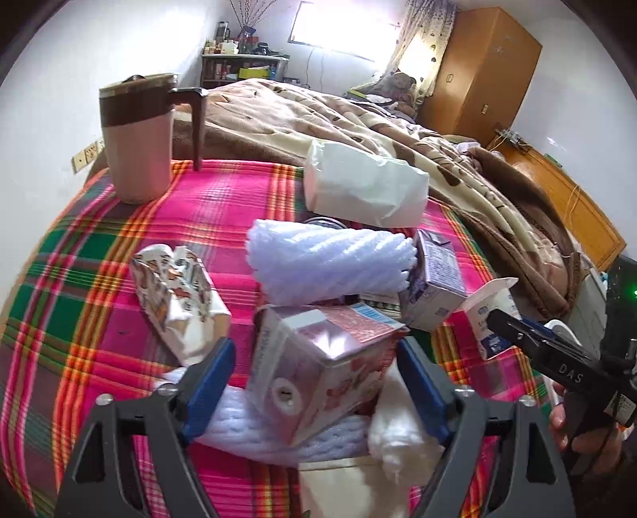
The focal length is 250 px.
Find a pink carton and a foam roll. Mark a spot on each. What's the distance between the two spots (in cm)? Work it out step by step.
Pink carton: pixel (319, 362), depth ≈ 7.6 cm
Foam roll: pixel (301, 263), depth ≈ 9.8 cm
Gap in the image plane ≈ 3.3 cm
Depth gap = 9.8 - 7.6 = 2.2 cm
Straight-line distance = √(gap in the image plane² + depth gap²) = √(3.3² + 2.2²) = 4.0 cm
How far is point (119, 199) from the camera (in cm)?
20.0
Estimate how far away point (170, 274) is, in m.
0.140
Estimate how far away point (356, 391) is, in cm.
10.2
